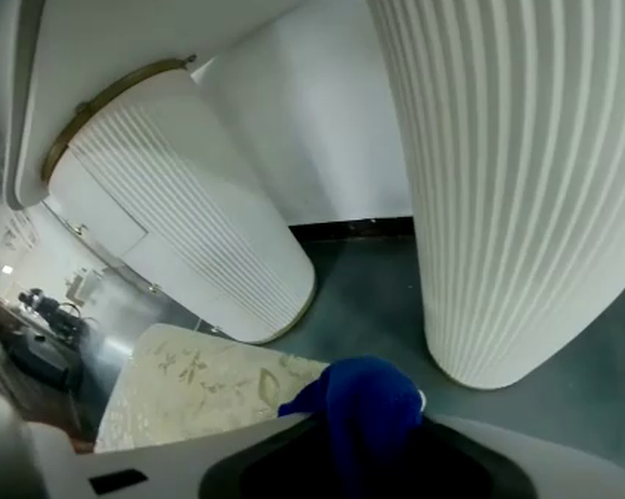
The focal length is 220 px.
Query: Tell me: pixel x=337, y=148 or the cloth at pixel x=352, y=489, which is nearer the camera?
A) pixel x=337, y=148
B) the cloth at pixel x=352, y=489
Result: B) the cloth at pixel x=352, y=489
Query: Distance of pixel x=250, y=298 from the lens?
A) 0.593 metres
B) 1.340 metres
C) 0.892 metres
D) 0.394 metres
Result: A) 0.593 metres
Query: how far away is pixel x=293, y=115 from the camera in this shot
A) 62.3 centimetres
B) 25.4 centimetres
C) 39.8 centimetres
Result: A) 62.3 centimetres
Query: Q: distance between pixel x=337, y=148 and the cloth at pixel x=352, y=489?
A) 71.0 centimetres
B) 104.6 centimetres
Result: A) 71.0 centimetres
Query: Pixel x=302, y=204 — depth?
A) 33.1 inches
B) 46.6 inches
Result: A) 33.1 inches
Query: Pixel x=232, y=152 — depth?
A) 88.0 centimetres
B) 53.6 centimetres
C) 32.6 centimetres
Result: B) 53.6 centimetres
